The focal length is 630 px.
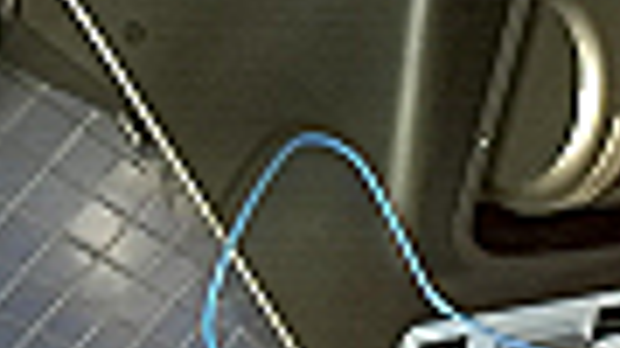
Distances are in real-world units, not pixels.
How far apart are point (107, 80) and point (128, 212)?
37.8cm

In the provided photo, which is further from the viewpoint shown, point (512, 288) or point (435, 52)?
point (512, 288)

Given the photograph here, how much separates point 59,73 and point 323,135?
147mm

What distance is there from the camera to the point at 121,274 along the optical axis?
2.192ft

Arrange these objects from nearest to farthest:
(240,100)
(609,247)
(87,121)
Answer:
(240,100) → (609,247) → (87,121)

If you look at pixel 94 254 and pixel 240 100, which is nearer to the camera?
pixel 240 100

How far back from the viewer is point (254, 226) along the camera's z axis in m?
0.320

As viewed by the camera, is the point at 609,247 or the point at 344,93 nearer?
the point at 344,93

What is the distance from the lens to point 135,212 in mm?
645

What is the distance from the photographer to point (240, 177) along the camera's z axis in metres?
0.309

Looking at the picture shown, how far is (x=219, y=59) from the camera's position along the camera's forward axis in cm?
28.8

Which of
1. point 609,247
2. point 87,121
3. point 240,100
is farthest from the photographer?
point 87,121

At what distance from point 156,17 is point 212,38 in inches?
1.03

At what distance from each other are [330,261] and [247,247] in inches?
2.04

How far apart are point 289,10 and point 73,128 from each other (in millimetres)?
361

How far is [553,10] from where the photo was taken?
29.3 centimetres

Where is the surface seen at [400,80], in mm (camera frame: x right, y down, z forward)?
(48, -50, 328)

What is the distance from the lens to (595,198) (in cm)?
30.4

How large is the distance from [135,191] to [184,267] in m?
0.112

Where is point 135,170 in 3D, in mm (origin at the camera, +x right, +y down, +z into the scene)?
(-174, -4, 625)

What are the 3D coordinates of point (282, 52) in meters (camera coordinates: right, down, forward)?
(-0.013, -0.058, 0.299)

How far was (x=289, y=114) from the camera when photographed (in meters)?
0.310

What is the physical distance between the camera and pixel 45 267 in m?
0.631
